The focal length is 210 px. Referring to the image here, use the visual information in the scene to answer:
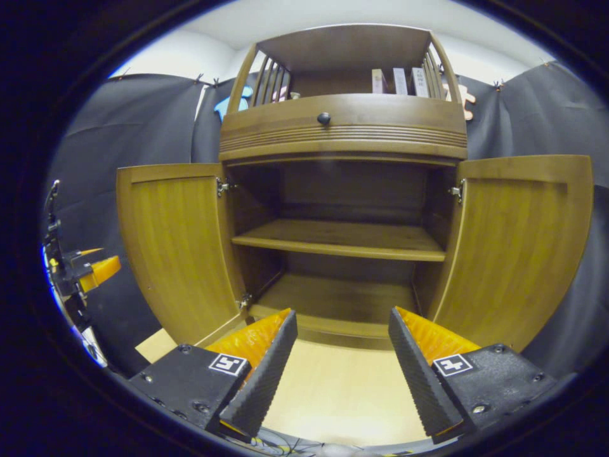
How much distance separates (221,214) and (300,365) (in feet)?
1.686

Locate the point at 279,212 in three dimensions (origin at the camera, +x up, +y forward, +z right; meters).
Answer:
(0.074, 0.813, -0.103)

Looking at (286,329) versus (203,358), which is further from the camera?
(286,329)

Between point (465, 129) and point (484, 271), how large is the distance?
30.7 cm

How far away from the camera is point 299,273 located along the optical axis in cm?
88.3

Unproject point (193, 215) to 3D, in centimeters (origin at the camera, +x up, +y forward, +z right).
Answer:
(3.5, 42.1, -26.0)

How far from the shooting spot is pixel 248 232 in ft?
1.939

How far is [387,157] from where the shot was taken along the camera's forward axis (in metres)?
0.336

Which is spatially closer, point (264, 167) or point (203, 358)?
point (203, 358)

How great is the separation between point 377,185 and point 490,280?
0.563m

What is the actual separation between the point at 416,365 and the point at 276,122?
48.5cm

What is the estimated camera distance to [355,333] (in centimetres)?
47.6

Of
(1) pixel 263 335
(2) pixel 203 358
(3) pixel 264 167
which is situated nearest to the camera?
(2) pixel 203 358

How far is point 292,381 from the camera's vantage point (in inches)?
15.37

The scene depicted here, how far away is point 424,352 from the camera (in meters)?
0.073

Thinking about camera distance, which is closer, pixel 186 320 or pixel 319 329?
pixel 186 320

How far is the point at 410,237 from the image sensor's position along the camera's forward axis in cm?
49.2

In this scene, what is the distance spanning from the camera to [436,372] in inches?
2.04

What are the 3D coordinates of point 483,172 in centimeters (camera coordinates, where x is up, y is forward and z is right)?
(10.3, 20.8, 26.8)

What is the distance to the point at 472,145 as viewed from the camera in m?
0.641

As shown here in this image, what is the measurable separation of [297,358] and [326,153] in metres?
0.610

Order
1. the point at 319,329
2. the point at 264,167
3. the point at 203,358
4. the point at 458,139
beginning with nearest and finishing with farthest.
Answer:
1. the point at 203,358
2. the point at 458,139
3. the point at 319,329
4. the point at 264,167

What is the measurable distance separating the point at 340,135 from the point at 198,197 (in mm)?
347
